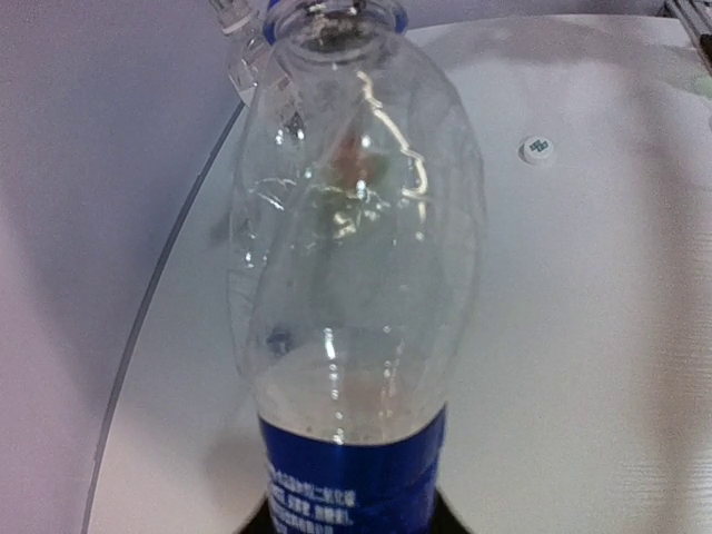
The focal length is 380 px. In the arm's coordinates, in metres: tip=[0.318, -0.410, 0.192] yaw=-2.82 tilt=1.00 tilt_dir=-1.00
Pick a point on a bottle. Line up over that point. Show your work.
Bottle: pixel (367, 245)
Going straight down, the gripper lands at: (448, 454)
Gap right in the picture ≈ -0.049 m
Gap up in the picture ≈ 0.172 m
Picture right, in the arm's axes = (cos(yaw), sin(yaw)) = (cos(-2.82), sin(-2.82)) = (-0.949, -0.316)
Picture up, in the arm's axes = (-sin(yaw), cos(yaw)) = (0.316, -0.949)
Move = gap right * picture right + gap up * picture up = -0.049 * (-0.949, -0.316) + 0.172 * (0.316, -0.949) = (0.101, -0.148) m
New position = tip + move = (0.318, -0.410) + (0.101, -0.148) = (0.419, -0.558) m
Distance to move = sqrt(0.101^2 + (-0.148)^2) = 0.179 m
Lined up already (within 0.02 m)? 0.179 >= 0.02, so no
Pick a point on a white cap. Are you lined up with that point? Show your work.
White cap: pixel (537, 149)
Going straight down, the gripper lands at: (448, 454)
Gap right in the picture ≈ 0.122 m
Gap up in the picture ≈ 0.256 m
Picture right, in the arm's axes = (cos(yaw), sin(yaw)) = (cos(-2.82), sin(-2.82)) = (-0.949, -0.316)
Picture up, in the arm's axes = (-sin(yaw), cos(yaw)) = (0.316, -0.949)
Move = gap right * picture right + gap up * picture up = 0.122 * (-0.949, -0.316) + 0.256 * (0.316, -0.949) = (-0.035, -0.281) m
New position = tip + move = (0.318, -0.410) + (-0.035, -0.281) = (0.283, -0.691) m
Distance to move = sqrt((-0.035)^2 + (-0.281)^2) = 0.283 m
Lined up (within 0.02 m)? 0.283 >= 0.02, so no
